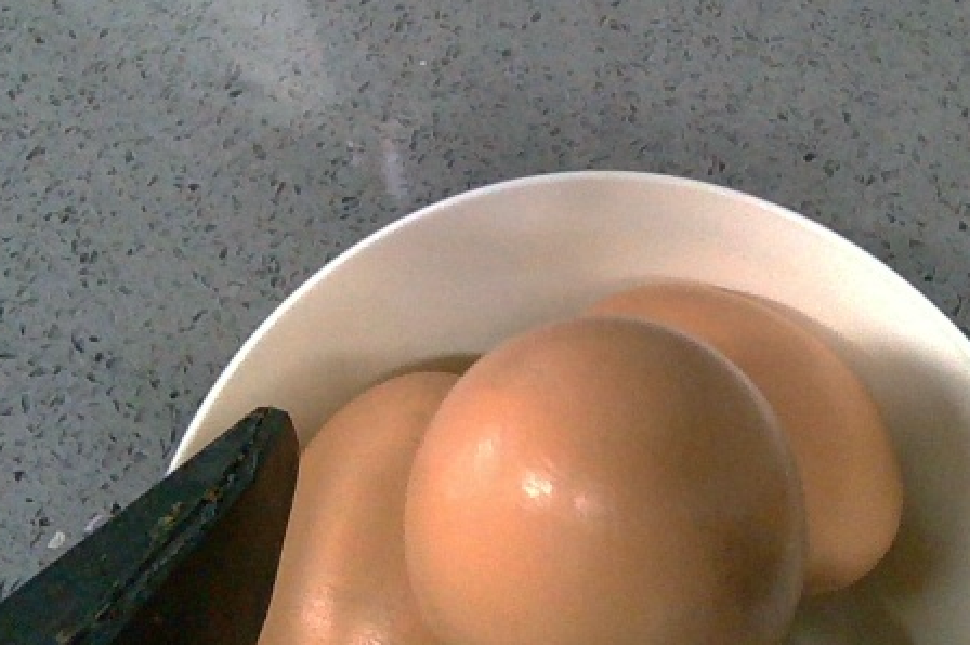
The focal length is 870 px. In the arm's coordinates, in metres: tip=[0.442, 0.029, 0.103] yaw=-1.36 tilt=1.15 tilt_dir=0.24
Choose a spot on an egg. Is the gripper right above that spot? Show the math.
Egg: at (607, 533)
Where the gripper would land: (629, 433)
Error right in the picture ≈ -0.003 m
Error up in the picture ≈ -0.018 m
Picture right, in the arm's axes = (cos(yaw), sin(yaw)) = (cos(-1.36), sin(-1.36)) = (0.209, -0.978)
Picture up, in the arm's axes = (-sin(yaw), cos(yaw)) = (0.978, 0.209)
Move = error right × picture right + error up × picture up = -0.003 × (0.209, -0.978) + (-0.018) × (0.978, 0.209) = (-0.018, -0.001) m
New position = tip + move = (0.442, 0.029) + (-0.018, -0.001) = (0.424, 0.028) m
Length of the move = √((-0.018)² + (-0.001)²) = 0.018 m
Lined up (within 0.02 m)? 0.018 < 0.02, so yes
